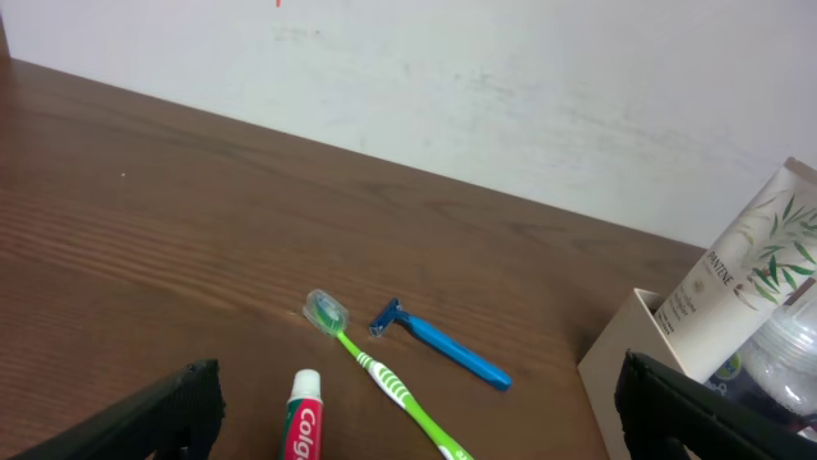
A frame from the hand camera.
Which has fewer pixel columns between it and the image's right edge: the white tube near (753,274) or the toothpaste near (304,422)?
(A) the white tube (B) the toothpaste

(A)

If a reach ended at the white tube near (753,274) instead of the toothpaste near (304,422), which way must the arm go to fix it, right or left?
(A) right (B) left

(B)

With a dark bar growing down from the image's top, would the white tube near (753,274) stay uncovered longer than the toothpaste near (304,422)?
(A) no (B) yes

(A)

